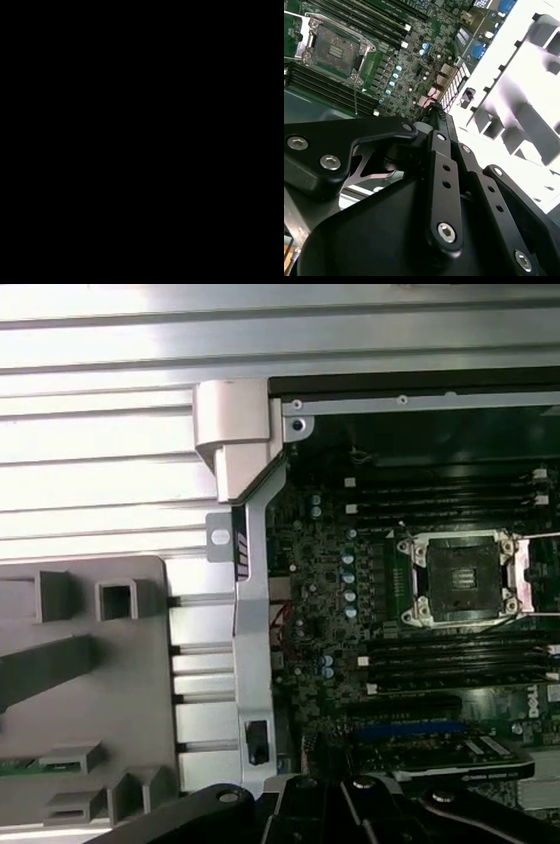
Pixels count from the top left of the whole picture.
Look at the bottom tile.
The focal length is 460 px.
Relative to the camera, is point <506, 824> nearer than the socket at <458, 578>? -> yes
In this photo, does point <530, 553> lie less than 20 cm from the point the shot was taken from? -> no
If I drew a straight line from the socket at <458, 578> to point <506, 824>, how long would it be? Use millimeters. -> 291 mm
